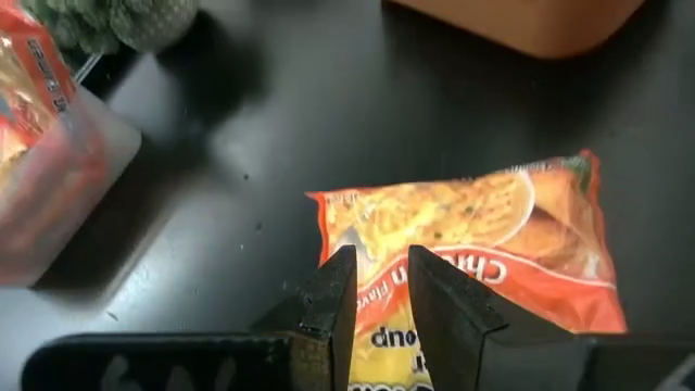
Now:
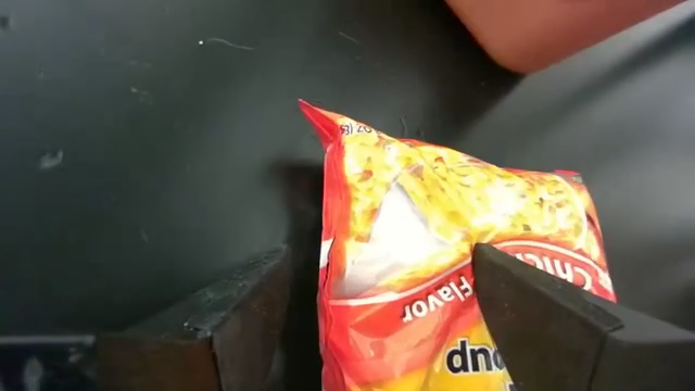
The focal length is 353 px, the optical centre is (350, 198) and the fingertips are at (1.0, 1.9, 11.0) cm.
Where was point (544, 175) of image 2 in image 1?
[503, 175]
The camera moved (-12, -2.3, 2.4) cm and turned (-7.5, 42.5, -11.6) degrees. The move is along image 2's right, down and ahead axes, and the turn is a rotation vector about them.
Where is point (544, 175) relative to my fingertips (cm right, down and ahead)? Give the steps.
In image 1: (503, 175)
Lens distortion: small
With the camera's turn undone = (503, 175) rotated by (7.5, -42.5, 11.6) degrees = (236, 131)
Shift in x = 236 - 544 = -308 px
Pixels from centre = 236 - 350 = -114 px
Depth = (focal length · move right - pixels from centre · move ahead) / shift = (353 · (-12) - (-114) · 2.4) / (-308) = (-4236 - (-273.6)) / (-308) = -3962.4 / (-308) = 12.9 cm
Right of the camera = (x - centre x) · depth / focal length = (544 - 350) · 12.9 / 353 = 7.1 cm
Down from the camera = (y - centre y) · depth / focal length = (175 - 198) · 12.9 / 353 = -0.8 cm
Offset = (right, down, depth) - fingertips = (7.1, -0.8, 12.9) - (1.0, 1.9, 11.0) = (6.1, -2.7, 1.9) cm
Would closing now pinch that exact spot? no
